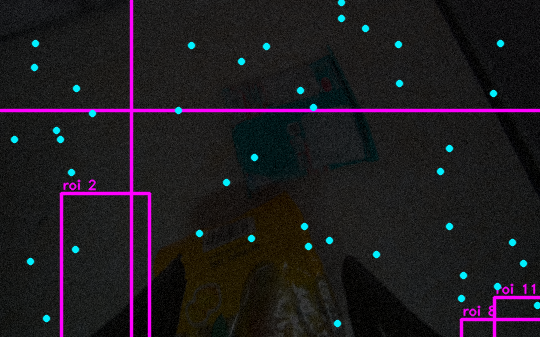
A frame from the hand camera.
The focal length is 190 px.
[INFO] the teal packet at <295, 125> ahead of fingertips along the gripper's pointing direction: 138 mm
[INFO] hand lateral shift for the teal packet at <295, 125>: right 39 mm
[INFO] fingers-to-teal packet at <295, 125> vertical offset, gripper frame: up 26 mm
